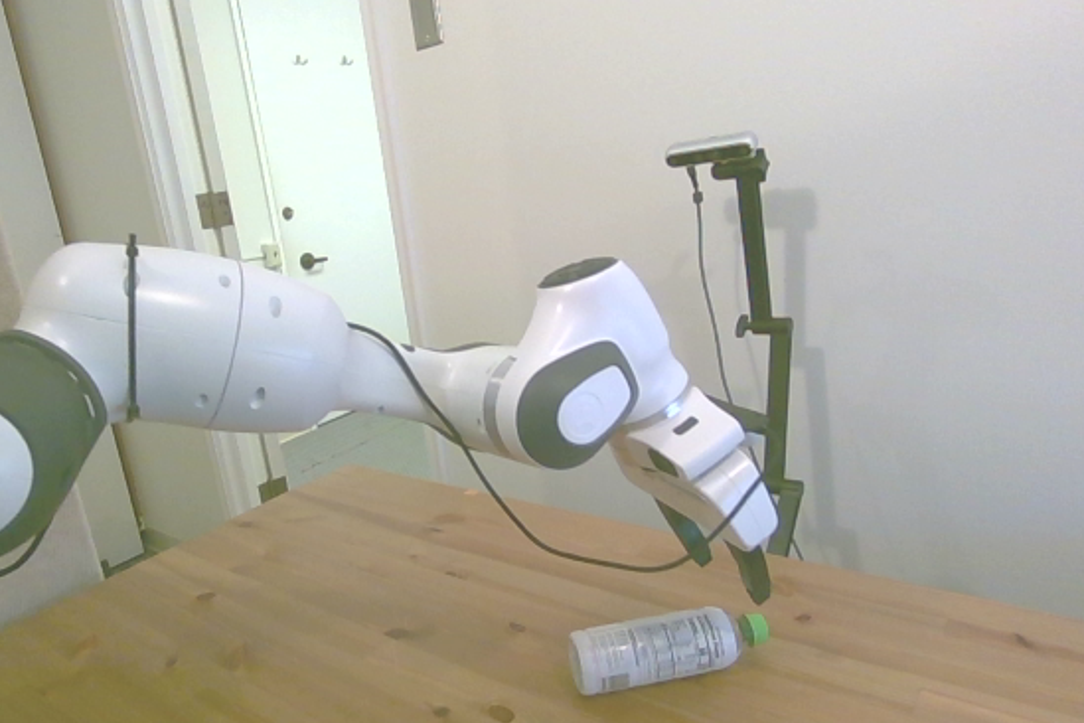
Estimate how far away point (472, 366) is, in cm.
65.2
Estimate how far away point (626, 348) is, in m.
0.613
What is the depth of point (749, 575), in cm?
68.0
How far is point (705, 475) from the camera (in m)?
0.613
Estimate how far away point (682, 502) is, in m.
0.690
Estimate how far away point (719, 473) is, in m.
0.611
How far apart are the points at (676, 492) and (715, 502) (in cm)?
8.4
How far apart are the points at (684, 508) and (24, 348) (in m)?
0.531
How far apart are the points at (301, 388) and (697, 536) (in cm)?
46.9
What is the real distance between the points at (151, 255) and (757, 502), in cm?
47.1
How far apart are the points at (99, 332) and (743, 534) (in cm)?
48.0
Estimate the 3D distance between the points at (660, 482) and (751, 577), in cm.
11.0
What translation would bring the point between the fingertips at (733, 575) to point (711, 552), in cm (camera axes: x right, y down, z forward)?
-0.9, -1.4, 3.7
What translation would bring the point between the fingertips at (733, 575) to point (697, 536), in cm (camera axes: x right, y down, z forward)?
-2.5, -3.2, 2.8
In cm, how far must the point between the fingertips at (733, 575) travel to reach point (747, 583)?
5.7
